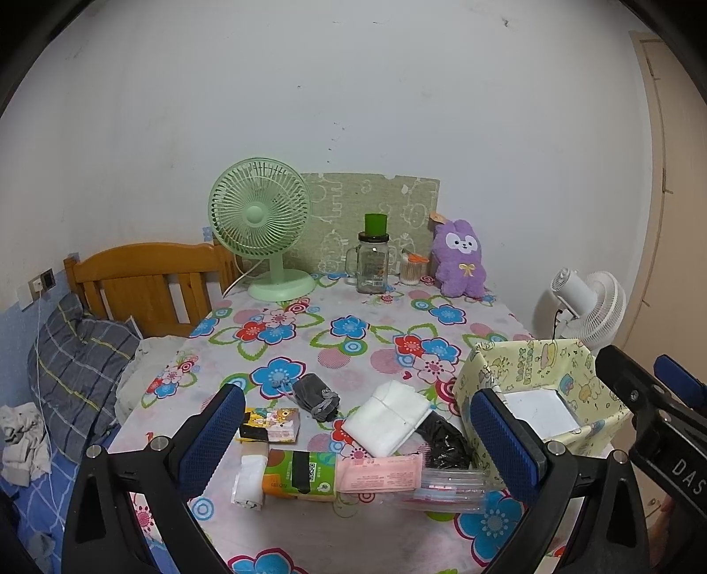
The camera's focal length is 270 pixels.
What is the distance between the camera and the small container near (413,267) (centimeters)? A rough figure will do. If something is missing from the image, reply "absent".
Answer:
That's 69 centimeters.
Tell me how far into the scene the surface at (414,403) sits, measured from the camera. I need it in centimeters. A rough figure will do.
Answer:
Roughly 30 centimeters.
Where in the image do you see the green desk fan, and how far from the camera (in centimeters)? If something is missing from the image, reply "absent".
Answer:
(261,221), 49 centimeters
